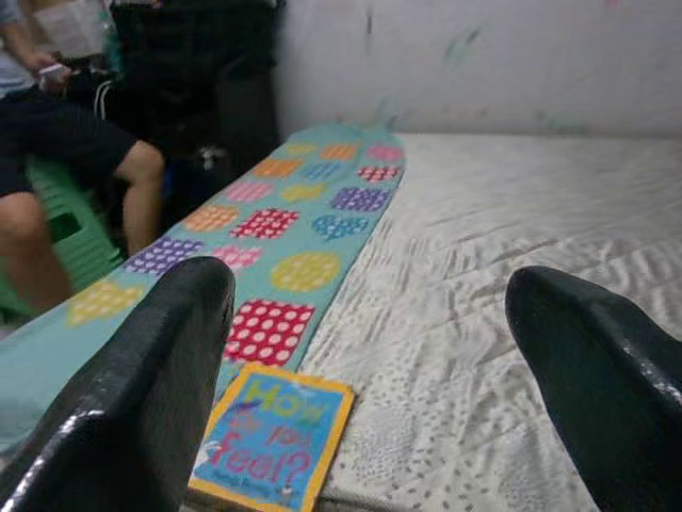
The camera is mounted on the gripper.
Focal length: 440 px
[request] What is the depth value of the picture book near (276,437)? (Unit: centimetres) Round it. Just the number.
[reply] 51
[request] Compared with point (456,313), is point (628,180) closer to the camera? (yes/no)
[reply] no
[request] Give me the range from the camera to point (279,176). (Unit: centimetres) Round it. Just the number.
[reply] 128
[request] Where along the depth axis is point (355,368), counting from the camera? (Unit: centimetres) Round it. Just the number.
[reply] 62
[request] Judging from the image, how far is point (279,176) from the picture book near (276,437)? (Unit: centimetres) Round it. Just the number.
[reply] 90
